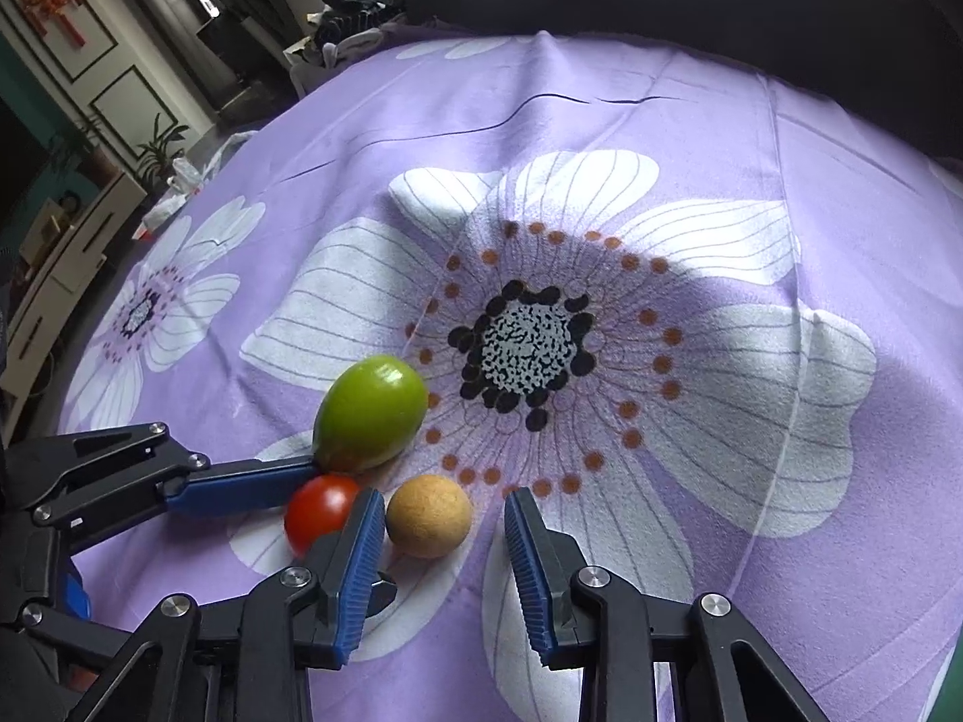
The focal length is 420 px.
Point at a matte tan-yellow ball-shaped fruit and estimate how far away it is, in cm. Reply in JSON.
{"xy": [429, 512], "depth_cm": 11.1}
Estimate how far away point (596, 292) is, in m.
0.127
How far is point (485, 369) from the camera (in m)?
0.142
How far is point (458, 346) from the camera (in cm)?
14.9
